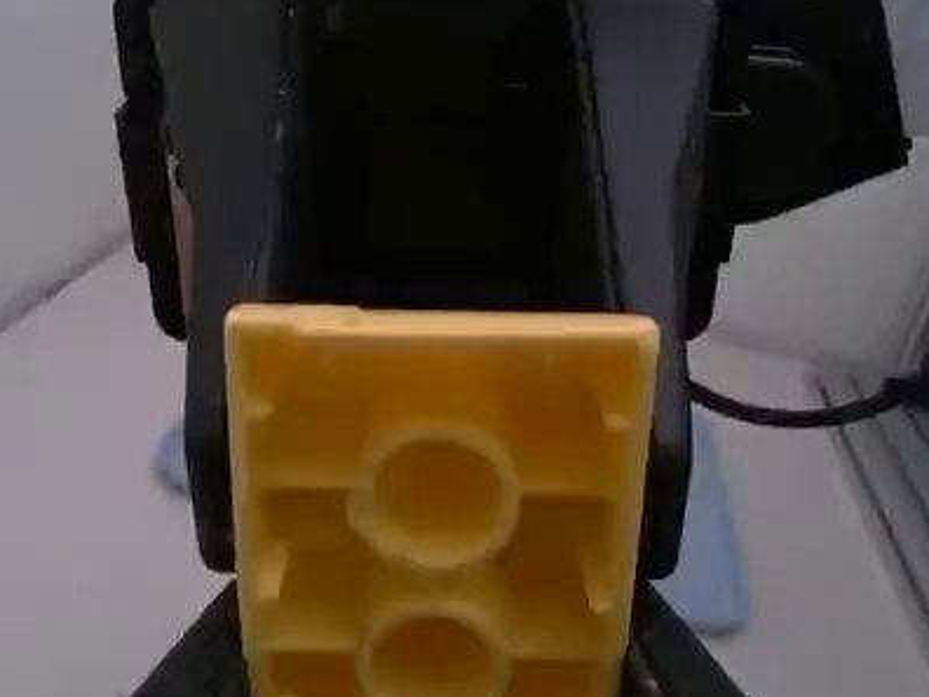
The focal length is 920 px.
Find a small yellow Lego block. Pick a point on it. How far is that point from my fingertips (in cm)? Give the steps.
Where the fingertips would meet: pixel (435, 620), depth ≈ 9.5 cm
Small yellow Lego block: pixel (439, 468), depth ≈ 6.8 cm
Ahead = object depth − fingertip depth = 6.8 − 9.5 = -2.7 cm
Right of the fingertips ≈ 0.0 cm
Down from the fingertips ≈ -2.1 cm
Total distance = √(ahead² + right² + down²) = √((-2.7)² + 0.0² + (-2.1)²) = 3.4 cm
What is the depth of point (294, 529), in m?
0.069
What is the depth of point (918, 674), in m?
0.559
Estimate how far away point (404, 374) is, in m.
0.065
